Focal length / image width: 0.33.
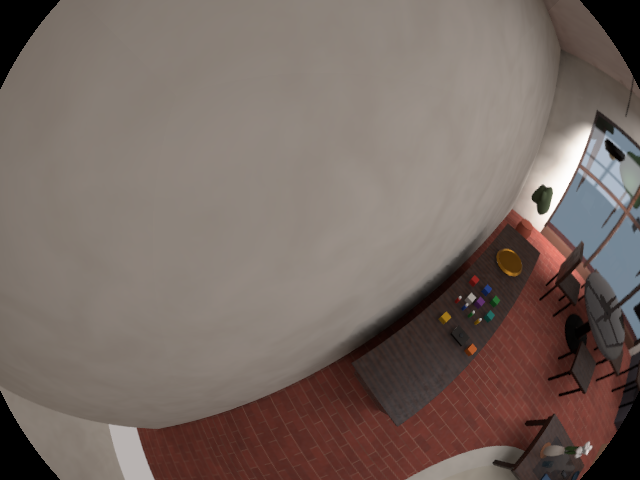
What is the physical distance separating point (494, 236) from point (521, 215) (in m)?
1.215

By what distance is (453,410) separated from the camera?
4.554 ft

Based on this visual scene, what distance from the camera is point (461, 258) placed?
2152 mm

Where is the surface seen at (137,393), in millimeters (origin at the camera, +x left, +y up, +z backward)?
(1004, -844, -637)

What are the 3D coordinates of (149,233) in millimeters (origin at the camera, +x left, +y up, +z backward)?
(326, 12, -316)

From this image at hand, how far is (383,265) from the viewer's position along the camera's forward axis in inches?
36.70

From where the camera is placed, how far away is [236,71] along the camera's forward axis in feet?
0.764

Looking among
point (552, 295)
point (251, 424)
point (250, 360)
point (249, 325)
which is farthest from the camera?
point (552, 295)

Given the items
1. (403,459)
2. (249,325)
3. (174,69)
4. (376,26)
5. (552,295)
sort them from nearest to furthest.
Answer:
(174,69), (376,26), (249,325), (403,459), (552,295)

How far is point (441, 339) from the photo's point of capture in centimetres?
121.2

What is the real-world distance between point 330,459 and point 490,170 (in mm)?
2775

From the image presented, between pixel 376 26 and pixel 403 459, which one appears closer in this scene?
pixel 376 26

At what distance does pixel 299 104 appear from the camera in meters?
0.321

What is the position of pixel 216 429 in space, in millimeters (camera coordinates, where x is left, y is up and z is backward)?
(1153, -2111, -1500)

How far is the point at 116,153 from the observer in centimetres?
20.2

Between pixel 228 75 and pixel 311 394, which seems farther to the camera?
pixel 311 394

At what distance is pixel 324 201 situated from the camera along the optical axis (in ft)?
1.653

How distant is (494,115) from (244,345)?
1561 mm

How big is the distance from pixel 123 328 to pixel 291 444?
2.079m

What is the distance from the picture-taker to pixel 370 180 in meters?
0.536

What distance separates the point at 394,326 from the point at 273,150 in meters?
2.323

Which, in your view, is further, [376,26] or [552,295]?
[552,295]

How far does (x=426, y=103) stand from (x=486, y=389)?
2.720 m
